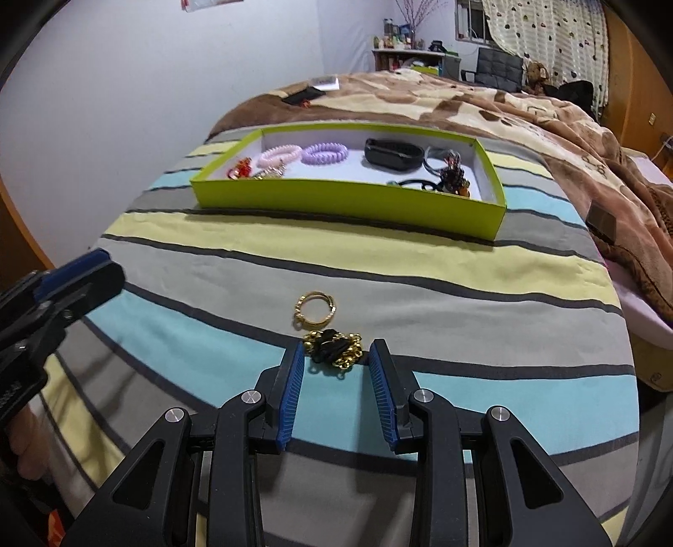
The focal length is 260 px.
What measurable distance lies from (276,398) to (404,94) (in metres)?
0.994

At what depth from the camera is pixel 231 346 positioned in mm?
135

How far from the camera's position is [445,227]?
0.566 feet

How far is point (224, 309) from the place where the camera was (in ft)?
0.497

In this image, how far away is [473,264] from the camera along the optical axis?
0.154 metres

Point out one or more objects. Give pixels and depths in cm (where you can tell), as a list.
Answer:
- gold ring (316, 310)
- lime-green tray (349, 202): 18.3 cm
- black wristband (393, 155): 22.9 cm

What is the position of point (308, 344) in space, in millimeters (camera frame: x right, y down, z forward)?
(-13, 32, 129)

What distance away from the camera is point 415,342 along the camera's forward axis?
0.127 metres

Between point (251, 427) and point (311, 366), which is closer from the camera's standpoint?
point (251, 427)

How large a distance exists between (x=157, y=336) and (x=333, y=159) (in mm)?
235

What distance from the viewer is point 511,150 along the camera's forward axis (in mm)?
280

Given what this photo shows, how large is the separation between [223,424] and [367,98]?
2.966ft

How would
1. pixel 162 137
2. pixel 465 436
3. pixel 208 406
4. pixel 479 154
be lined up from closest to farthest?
pixel 465 436
pixel 208 406
pixel 479 154
pixel 162 137

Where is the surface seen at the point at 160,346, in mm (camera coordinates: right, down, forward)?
(-112, 41, 136)

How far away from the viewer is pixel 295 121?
0.592m

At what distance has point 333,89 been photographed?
2.532 ft

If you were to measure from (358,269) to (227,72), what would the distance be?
167.4cm

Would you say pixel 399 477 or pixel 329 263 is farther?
pixel 329 263
